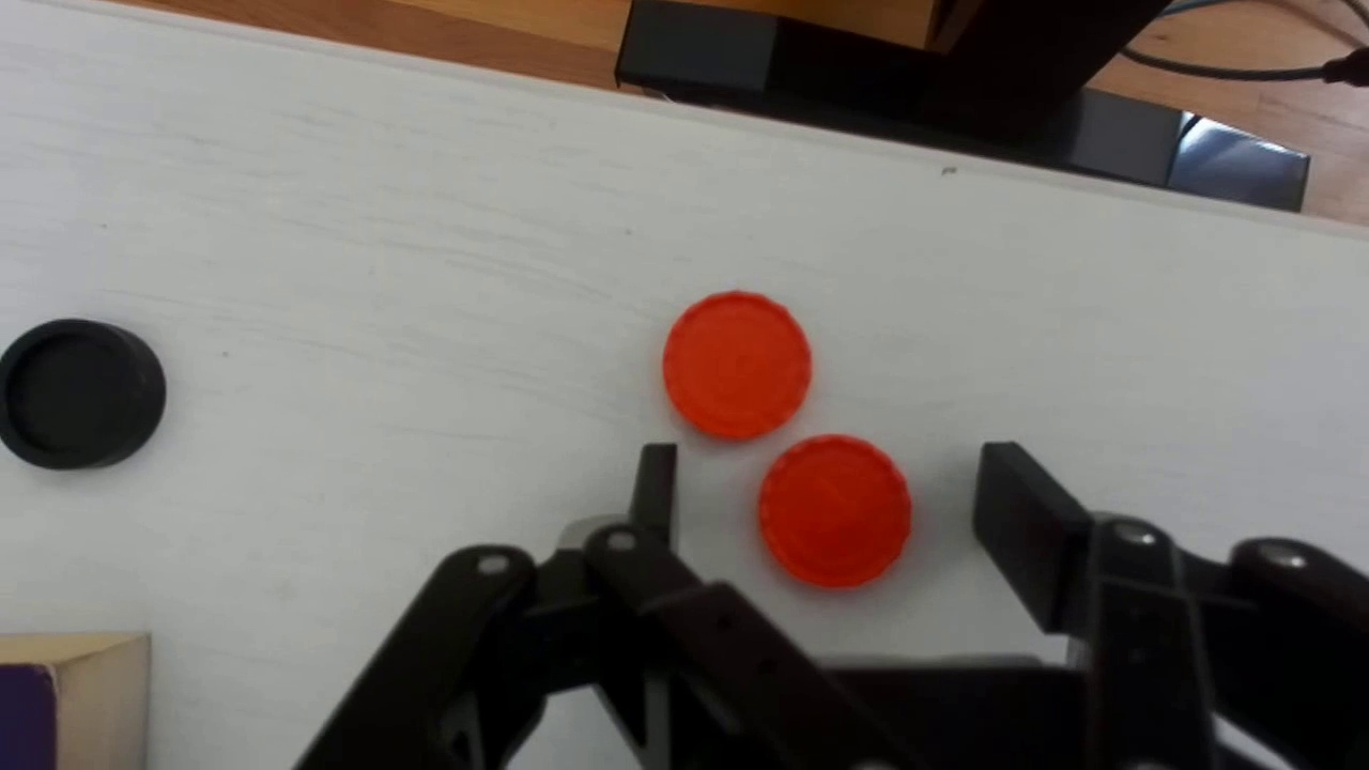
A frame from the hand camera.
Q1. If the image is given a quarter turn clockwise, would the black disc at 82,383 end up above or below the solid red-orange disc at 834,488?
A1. Above.

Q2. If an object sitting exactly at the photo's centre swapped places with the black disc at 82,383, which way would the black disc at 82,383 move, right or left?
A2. Right.

